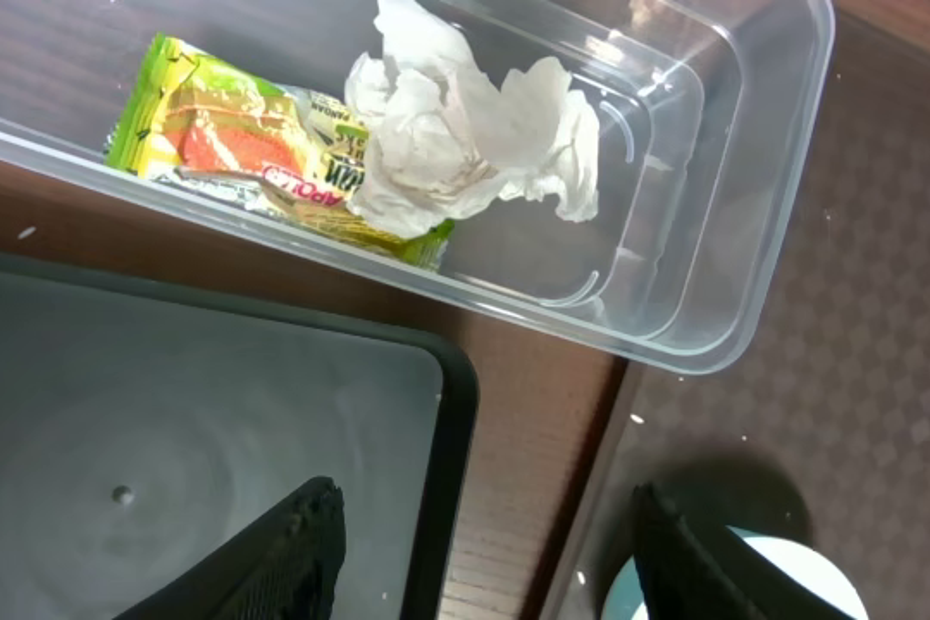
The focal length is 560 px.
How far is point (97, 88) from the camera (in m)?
0.23
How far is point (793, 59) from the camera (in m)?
0.18
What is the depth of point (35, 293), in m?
0.23
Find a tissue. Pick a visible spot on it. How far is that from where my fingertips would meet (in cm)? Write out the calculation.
Where the fingertips would meet: at (480, 508), depth ≈ 9.5 cm
Tissue: at (476, 143), depth ≈ 19.4 cm
Ahead = object depth - fingertip depth = 19.4 - 9.5 = 9.9 cm
Right of the fingertips ≈ -0.3 cm
Down from the fingertips ≈ -9.2 cm
Distance = √(ahead² + right² + down²) = √(9.9² + (-0.3)² + (-9.2)²) = 13.5 cm
